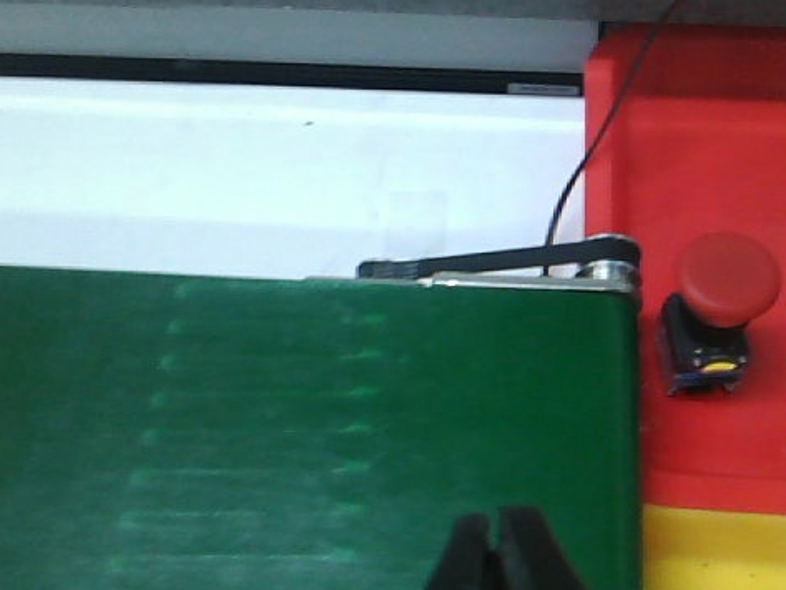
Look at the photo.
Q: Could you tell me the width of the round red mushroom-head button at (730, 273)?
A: 36 mm
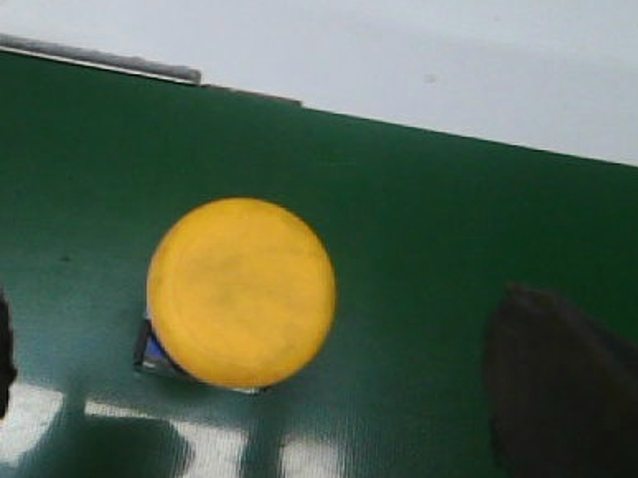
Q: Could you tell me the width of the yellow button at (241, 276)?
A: 37 mm
